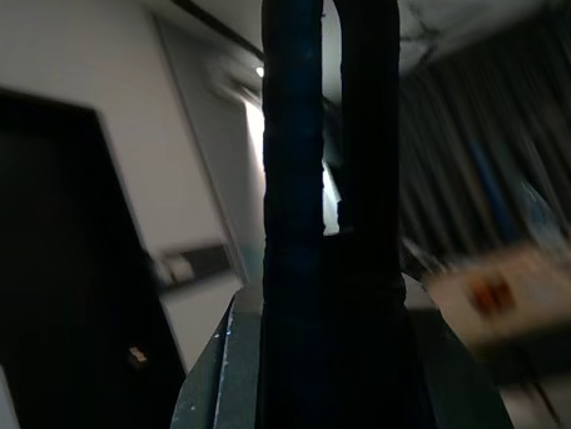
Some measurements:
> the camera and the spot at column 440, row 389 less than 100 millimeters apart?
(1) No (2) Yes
2
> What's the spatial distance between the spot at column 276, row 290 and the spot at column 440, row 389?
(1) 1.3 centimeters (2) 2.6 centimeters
2
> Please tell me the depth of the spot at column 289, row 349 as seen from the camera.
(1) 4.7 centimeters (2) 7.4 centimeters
2
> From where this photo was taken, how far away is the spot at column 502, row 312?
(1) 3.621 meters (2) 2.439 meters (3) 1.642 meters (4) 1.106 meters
4
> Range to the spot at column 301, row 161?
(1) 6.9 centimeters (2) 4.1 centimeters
1
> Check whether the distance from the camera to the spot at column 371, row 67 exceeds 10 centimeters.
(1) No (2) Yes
1
